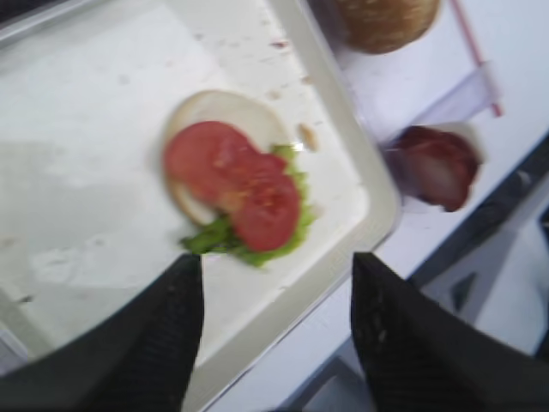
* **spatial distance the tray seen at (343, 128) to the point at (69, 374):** 27.1 centimetres
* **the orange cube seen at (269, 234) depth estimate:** can't see any orange cube
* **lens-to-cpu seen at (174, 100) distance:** not in the image
